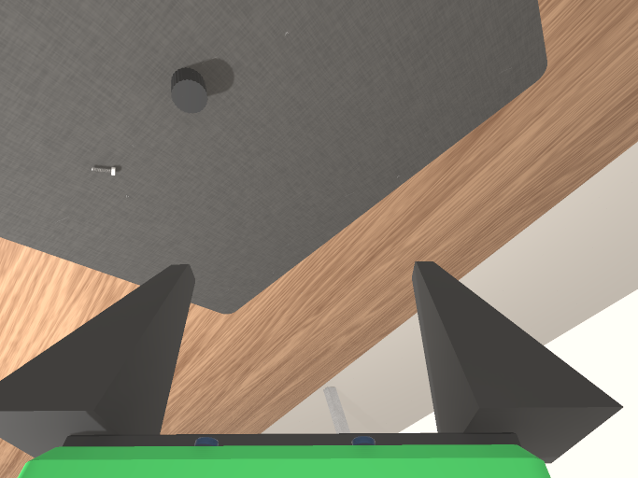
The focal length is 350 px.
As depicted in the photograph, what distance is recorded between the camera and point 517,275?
93.28 inches

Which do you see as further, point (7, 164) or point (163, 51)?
point (7, 164)

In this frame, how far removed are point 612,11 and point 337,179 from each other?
0.343 m

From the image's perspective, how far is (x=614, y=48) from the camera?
1.331 ft

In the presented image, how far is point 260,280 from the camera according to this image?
515 mm

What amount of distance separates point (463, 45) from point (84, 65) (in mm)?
340

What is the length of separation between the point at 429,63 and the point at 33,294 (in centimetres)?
50.9

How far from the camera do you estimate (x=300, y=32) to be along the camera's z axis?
297 millimetres

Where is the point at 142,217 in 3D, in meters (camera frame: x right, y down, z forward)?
(-0.190, -0.024, 0.380)

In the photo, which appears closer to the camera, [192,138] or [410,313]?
[192,138]

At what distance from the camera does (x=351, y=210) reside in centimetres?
46.8

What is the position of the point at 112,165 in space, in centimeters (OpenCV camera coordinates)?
(-19.4, -6.9, 33.1)

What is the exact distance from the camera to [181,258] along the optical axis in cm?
43.8

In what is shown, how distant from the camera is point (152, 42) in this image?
27.2 centimetres

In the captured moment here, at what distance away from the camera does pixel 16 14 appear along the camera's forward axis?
239 millimetres

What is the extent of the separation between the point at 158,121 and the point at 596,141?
0.596m
